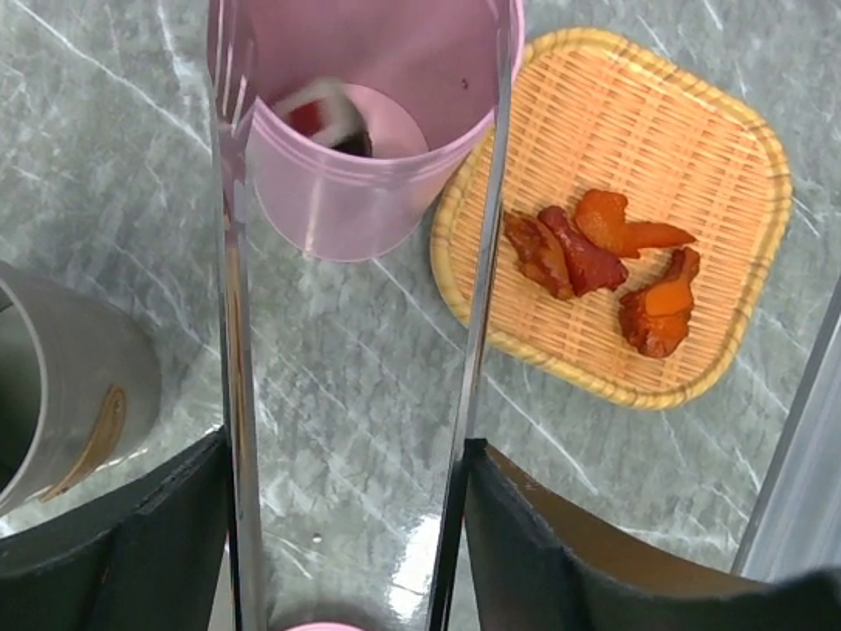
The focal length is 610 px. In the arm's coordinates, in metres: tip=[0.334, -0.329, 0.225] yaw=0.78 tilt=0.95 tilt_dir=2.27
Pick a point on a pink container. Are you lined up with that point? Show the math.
Pink container: at (414, 62)
Spot straight below the gripper: (325, 427)
Gap right in the picture ≈ 0.041 m
Gap up in the picture ≈ 0.185 m
Picture right, in the arm's axes = (cos(yaw), sin(yaw)) = (cos(0.78), sin(0.78)) = (0.711, 0.703)
Picture up, in the arm's axes = (-sin(yaw), cos(yaw)) = (-0.703, 0.711)
Move = gap right · picture right + gap up · picture up = 0.041 · (0.711, 0.703) + 0.185 · (-0.703, 0.711) = (-0.101, 0.160) m
Target = tip + move = (0.334, -0.329) + (-0.101, 0.160) = (0.233, -0.169) m
Length of the move = √((-0.101)² + 0.160²) = 0.189 m
Lined up (within 0.02 m)? 0.189 ≥ 0.02, so no
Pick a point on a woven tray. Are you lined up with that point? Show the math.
Woven tray: at (607, 115)
Spot straight below the gripper: (325, 427)
Gap right in the picture ≈ 0.169 m
Gap up in the picture ≈ 0.190 m
Picture right, in the arm's axes = (cos(yaw), sin(yaw)) = (cos(0.78), sin(0.78)) = (0.711, 0.703)
Picture up, in the arm's axes = (-sin(yaw), cos(yaw)) = (-0.703, 0.711)
Move = gap right · picture right + gap up · picture up = 0.169 · (0.711, 0.703) + 0.190 · (-0.703, 0.711) = (-0.013, 0.254) m
Target = tip + move = (0.334, -0.329) + (-0.013, 0.254) = (0.321, -0.075) m
Length of the move = √((-0.013)² + 0.254²) = 0.254 m
Lined up (within 0.02 m)? 0.254 ≥ 0.02, so no
